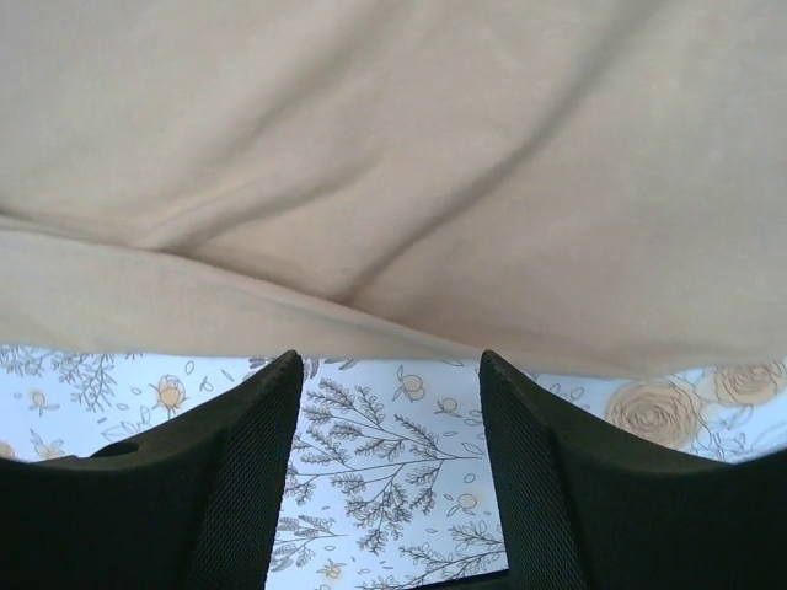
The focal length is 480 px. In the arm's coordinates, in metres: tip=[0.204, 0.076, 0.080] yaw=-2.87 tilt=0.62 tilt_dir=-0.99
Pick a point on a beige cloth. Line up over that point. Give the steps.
Beige cloth: pixel (539, 181)
Where the gripper would land: (425, 300)
Gap right in the picture ≈ 0.045 m
Gap up in the picture ≈ 0.052 m
Picture right, in the arm's axes = (cos(yaw), sin(yaw)) = (cos(-2.87), sin(-2.87)) = (-0.963, -0.268)
Picture up, in the arm's axes = (-sin(yaw), cos(yaw)) = (0.268, -0.963)
Move = gap right × picture right + gap up × picture up = 0.045 × (-0.963, -0.268) + 0.052 × (0.268, -0.963) = (-0.029, -0.062) m
Target = tip + move = (0.204, 0.076) + (-0.029, -0.062) = (0.175, 0.014) m
Distance to move = √((-0.029)² + (-0.062)²) = 0.068 m
Lined up before moving (within 0.02 m)? 0.068 ≥ 0.02, so no
